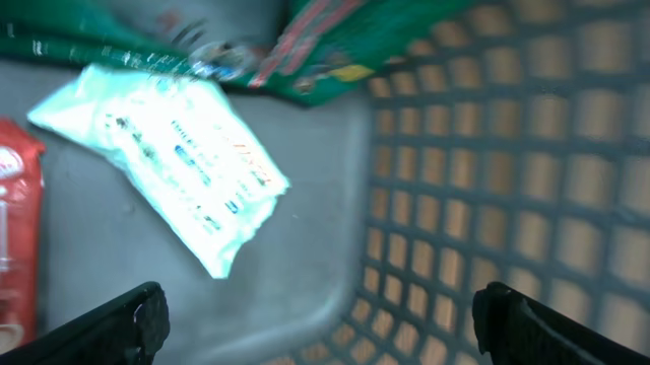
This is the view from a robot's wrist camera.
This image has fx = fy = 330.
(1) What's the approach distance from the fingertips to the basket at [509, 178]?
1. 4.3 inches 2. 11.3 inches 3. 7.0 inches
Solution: 1
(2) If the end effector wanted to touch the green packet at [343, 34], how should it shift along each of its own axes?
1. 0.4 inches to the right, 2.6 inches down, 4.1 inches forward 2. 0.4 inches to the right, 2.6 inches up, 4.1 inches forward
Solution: 2
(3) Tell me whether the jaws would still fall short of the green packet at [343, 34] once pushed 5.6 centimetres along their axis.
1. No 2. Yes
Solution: 2
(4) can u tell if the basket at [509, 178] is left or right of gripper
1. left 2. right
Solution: 2
